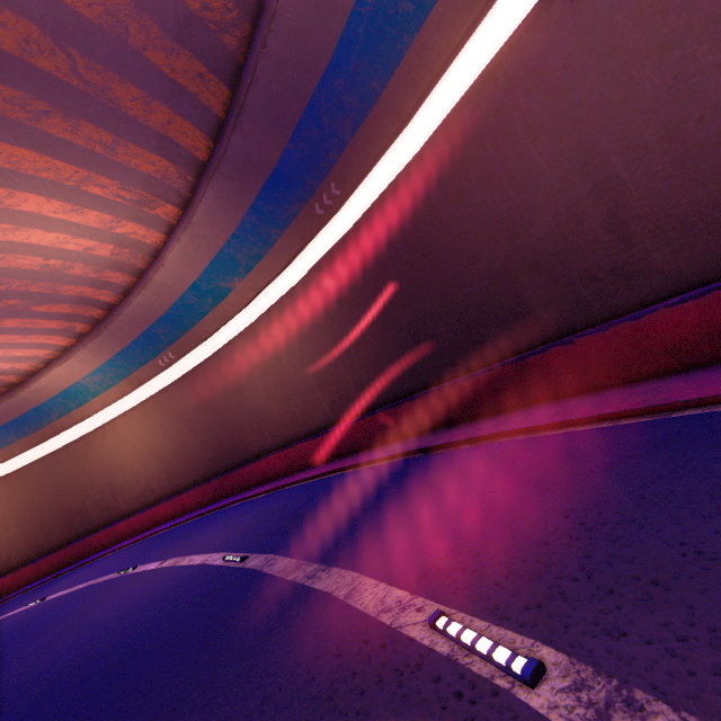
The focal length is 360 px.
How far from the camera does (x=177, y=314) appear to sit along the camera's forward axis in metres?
19.0

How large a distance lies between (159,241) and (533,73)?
563 inches

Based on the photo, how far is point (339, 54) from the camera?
920 cm

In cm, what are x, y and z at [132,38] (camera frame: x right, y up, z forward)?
(-531, 749, 839)

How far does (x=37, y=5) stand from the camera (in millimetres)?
7219

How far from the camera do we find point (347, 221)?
13.3 meters

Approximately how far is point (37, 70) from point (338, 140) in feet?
23.8

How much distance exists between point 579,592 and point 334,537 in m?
4.86

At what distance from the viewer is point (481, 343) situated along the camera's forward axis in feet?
34.4

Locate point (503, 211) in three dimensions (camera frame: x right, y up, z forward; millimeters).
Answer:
(3511, 3678, 8883)

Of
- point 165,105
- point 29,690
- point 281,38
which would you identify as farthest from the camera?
point 165,105

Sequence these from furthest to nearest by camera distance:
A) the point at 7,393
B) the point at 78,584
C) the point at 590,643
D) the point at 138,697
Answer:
1. the point at 7,393
2. the point at 78,584
3. the point at 138,697
4. the point at 590,643

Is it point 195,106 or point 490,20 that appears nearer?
point 490,20

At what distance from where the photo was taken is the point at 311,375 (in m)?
16.3

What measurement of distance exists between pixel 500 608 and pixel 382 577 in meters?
1.89

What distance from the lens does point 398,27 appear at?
849cm

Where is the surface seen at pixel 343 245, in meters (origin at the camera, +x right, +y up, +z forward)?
(-0.64, 4.25, 13.27)

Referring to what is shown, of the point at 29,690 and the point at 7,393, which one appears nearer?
the point at 29,690

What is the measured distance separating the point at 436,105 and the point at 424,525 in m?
10.2

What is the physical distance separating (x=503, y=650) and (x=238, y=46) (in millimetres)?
12856

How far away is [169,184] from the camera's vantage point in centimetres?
1273

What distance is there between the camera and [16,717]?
5871mm

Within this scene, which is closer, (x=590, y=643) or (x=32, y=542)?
(x=590, y=643)
